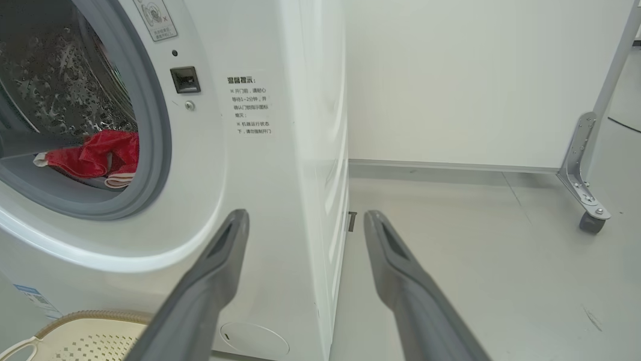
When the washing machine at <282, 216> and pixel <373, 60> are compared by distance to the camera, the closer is the washing machine at <282, 216>.
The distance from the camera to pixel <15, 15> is 41.9 cm.
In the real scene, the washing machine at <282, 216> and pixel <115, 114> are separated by 59.6 cm, point to point.
